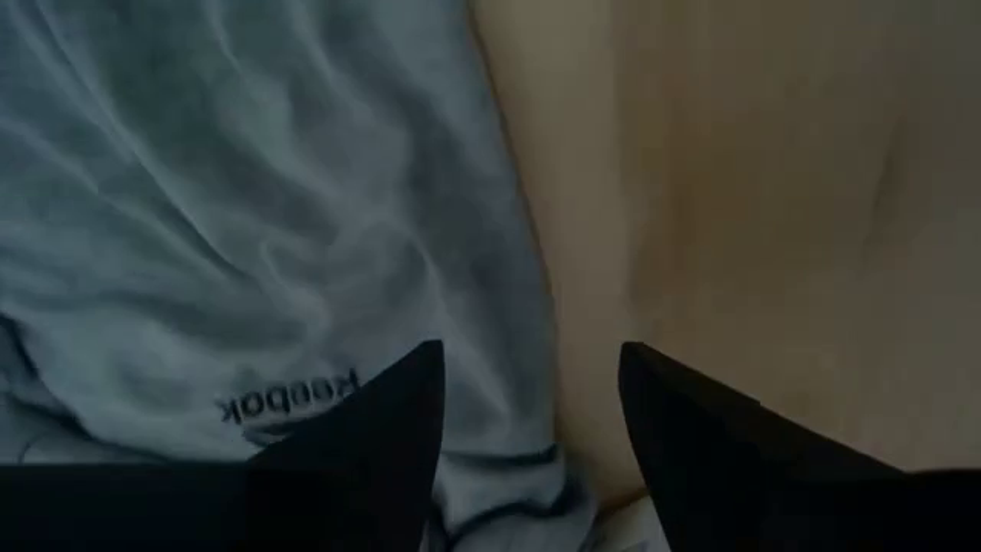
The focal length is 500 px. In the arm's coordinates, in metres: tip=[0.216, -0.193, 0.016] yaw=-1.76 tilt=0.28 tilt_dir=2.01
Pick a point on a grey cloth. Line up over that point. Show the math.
Grey cloth: pixel (264, 224)
Where the gripper would land: (549, 326)
Gap right in the image ≈ -0.068 m
Gap up in the image ≈ 0.025 m
Image right, in the arm's axes = (cos(yaw), sin(yaw)) = (cos(-1.76), sin(-1.76)) = (-0.188, -0.982)
Image up, in the arm's axes = (-sin(yaw), cos(yaw)) = (0.982, -0.188)
Move = gap right · image right + gap up · image up = -0.068 · (-0.188, -0.982) + 0.025 · (0.982, -0.188) = (0.037, 0.062) m
New position = tip + move = (0.216, -0.193) + (0.037, 0.062) = (0.253, -0.131) m
Length of the move = √(0.037² + 0.062²) = 0.072 m
Lined up before moving (within 0.02 m)? 0.072 ≥ 0.02, so no
